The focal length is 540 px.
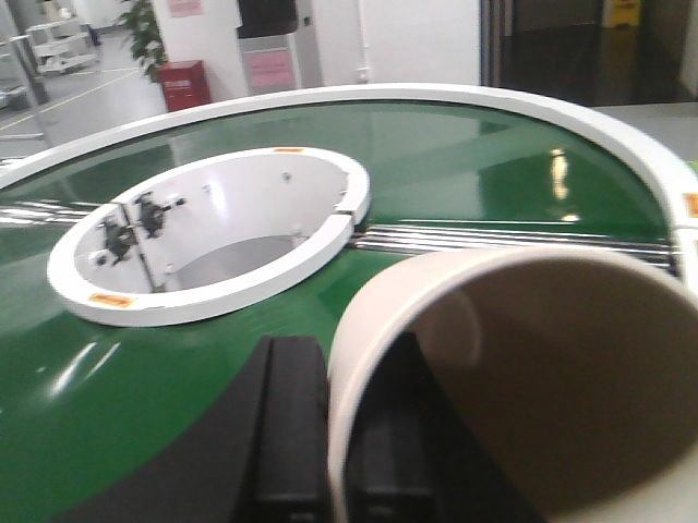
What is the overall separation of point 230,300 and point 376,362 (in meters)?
0.710

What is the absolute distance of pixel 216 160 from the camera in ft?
4.233

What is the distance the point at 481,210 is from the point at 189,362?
557mm

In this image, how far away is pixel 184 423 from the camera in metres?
0.622

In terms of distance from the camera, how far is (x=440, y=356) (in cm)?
18.9

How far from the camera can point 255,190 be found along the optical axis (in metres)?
1.311

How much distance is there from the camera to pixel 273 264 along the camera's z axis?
2.738 feet

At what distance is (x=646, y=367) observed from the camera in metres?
0.138

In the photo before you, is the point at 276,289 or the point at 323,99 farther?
the point at 323,99

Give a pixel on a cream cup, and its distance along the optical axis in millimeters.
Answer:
[546,382], 170 millimeters

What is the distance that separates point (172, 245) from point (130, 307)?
0.500 metres

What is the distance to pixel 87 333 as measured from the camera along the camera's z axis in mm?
808

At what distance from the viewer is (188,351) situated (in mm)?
738

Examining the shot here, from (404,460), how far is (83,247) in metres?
1.061

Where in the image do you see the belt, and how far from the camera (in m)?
[458,184], 1.064 m

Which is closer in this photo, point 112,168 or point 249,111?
point 112,168

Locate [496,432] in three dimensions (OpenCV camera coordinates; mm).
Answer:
(50, 62, 172)

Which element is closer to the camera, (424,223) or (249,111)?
(424,223)

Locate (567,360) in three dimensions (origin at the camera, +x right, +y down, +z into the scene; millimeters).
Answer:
(69, 37, 163)
